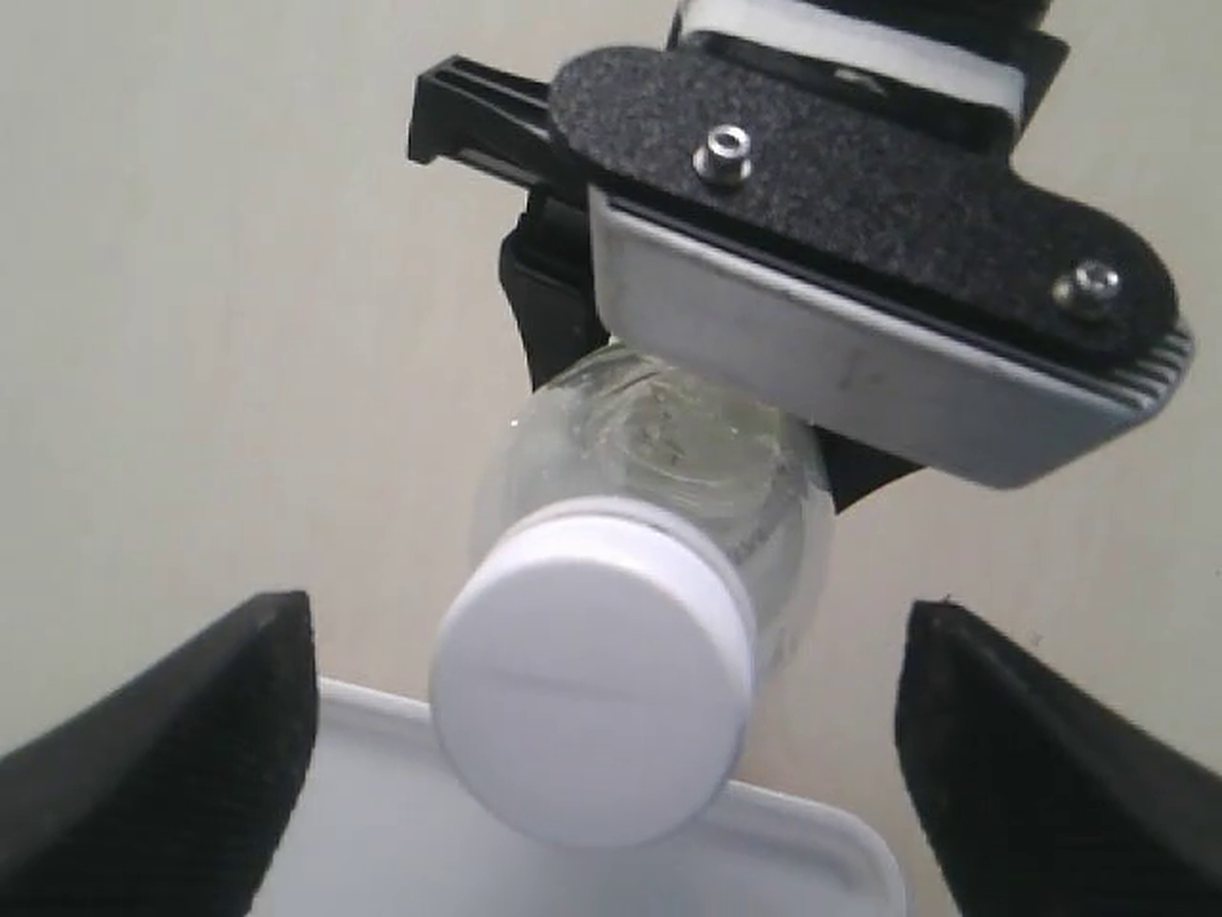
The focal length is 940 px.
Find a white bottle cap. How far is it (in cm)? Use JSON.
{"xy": [592, 686], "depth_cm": 11.5}
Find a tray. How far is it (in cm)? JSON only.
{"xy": [388, 839], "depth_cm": 35.5}
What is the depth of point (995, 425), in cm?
12.0
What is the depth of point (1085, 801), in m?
0.079
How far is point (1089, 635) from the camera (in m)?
0.336
